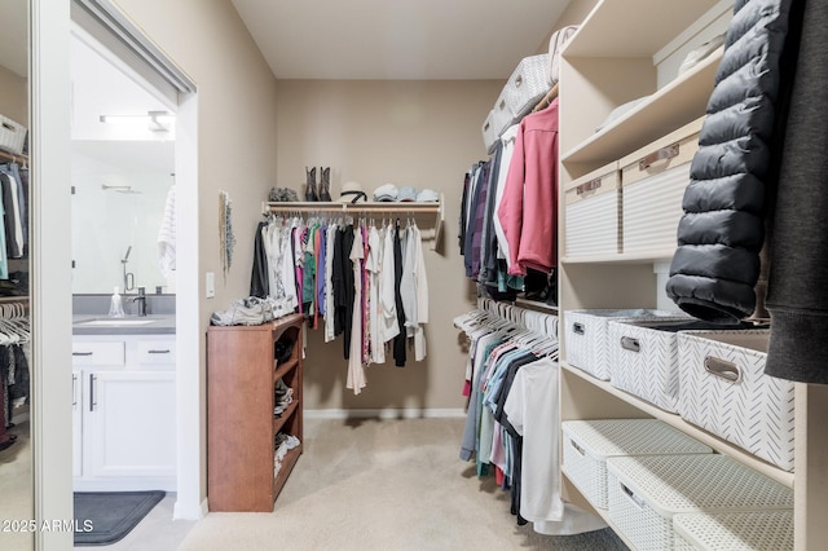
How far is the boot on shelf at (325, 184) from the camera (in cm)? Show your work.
Edges: (324, 167), (325, 201)
Actual span ≈ 27.1 cm
Apparent span = √((325 − 324)² + (201 − 167)²) = 34 px
Focal length ≈ 370 px
Distance = focal length × actual span ÷ apparent span = 370 × 27.1 ÷ 34 = 294.9 cm
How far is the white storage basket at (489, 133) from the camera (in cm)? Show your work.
Edges: (493, 109), (486, 152)
Actual span ≈ 29.4 cm
Apparent span = √((493 − 486)² + (152 − 109)²) = 44 px
Distance = focal length × actual span ÷ apparent span = 370 × 29.4 ÷ 44 = 247.2 cm
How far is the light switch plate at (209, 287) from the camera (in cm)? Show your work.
Edges: (210, 271), (210, 298)
Actual span ≈ 13.9 cm
Apparent span = 298 − 271 = 27 px
Distance = focal length × actual span ÷ apparent span = 370 × 13.9 ÷ 27 = 190.5 cm
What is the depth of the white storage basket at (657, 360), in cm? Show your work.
Edges: (668, 319), (668, 412)
Actual span ≈ 24.4 cm
Apparent span = 412 − 319 = 93 px
Distance = focal length × actual span ÷ apparent span = 370 × 24.4 ÷ 93 = 97.1 cm
